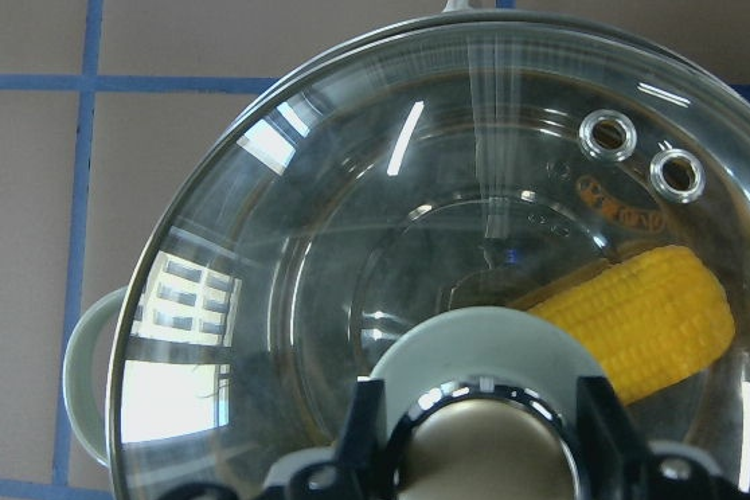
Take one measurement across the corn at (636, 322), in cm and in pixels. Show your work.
Real size ~ 4.8 cm
Edges: (611, 268), (666, 387)
Size in pixels = sqrt((666 - 611)**2 + (387 - 268)**2) = 131 px
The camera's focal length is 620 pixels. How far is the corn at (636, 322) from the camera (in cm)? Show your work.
Depth = focal length * real size / size in pixels = 620 * 4.8 / 131 = 22.7 cm
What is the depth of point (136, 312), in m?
0.210
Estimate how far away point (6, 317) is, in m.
0.364
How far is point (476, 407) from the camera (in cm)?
13.9
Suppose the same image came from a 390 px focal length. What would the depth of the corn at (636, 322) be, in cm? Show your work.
Depth = focal length * real size / size in pixels = 390 * 4.8 / 131 = 14.3 cm
